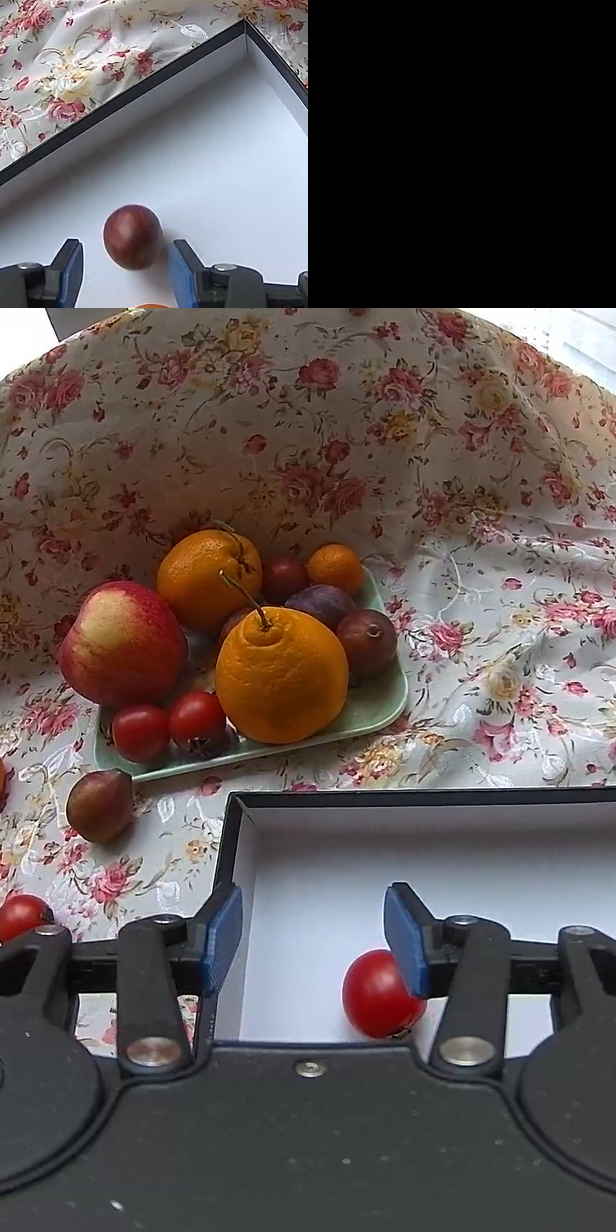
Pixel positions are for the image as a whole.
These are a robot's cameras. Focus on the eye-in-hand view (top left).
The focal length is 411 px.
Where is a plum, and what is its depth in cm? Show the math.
Location: (133, 236)
Edges: (133, 204), (133, 270)
Span in the image = 270 - 204 = 66 px
Actual span ≈ 3.2 cm
Depth = focal length · actual span / span in the image = 411 · 3.2 / 66 = 19.9 cm
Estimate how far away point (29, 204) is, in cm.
27.2
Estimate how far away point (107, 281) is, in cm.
24.1
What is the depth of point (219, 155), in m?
0.243
